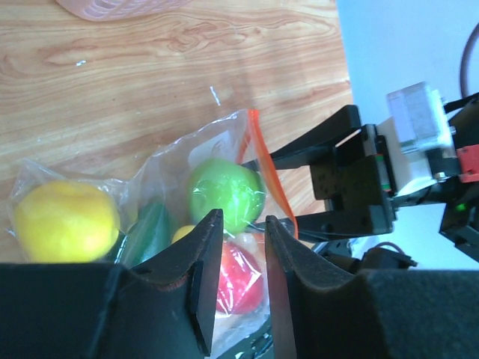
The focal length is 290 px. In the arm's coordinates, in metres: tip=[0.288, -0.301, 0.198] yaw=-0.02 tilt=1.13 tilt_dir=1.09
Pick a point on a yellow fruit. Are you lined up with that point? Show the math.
Yellow fruit: pixel (67, 221)
Going straight down, the gripper lands at: (113, 208)
Gap right in the image ~ -0.054 m
Gap up in the image ~ -0.007 m
Image right, in the arm's axes = (cos(yaw), sin(yaw)) = (cos(-0.02), sin(-0.02)) = (1.000, -0.020)
Image up, in the arm's axes = (-sin(yaw), cos(yaw)) = (0.020, 1.000)
Move = gap right * image right + gap up * image up = -0.054 * (1.000, -0.020) + (-0.007) * (0.020, 1.000) = (-0.054, -0.006) m
Target = tip + move = (0.288, -0.301) + (-0.054, -0.006) = (0.234, -0.307) m
Length of the move = sqrt((-0.054)**2 + (-0.006)**2) = 0.054 m
Lined up (within 0.02 m)? 0.054 >= 0.02, so no
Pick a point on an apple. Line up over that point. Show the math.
Apple: pixel (240, 284)
Going straight down, the gripper lands at: (113, 208)
Gap right in the image ~ 0.084 m
Gap up in the image ~ -0.067 m
Image right, in the arm's axes = (cos(yaw), sin(yaw)) = (cos(-0.02), sin(-0.02)) = (1.000, -0.020)
Image up, in the arm's axes = (-sin(yaw), cos(yaw)) = (0.020, 1.000)
Move = gap right * image right + gap up * image up = 0.084 * (1.000, -0.020) + (-0.067) * (0.020, 1.000) = (0.083, -0.069) m
Target = tip + move = (0.288, -0.301) + (0.083, -0.069) = (0.371, -0.370) m
Length of the move = sqrt(0.083**2 + (-0.069)**2) = 0.108 m
Lined up before moving (within 0.02 m)? 0.108 >= 0.02, so no
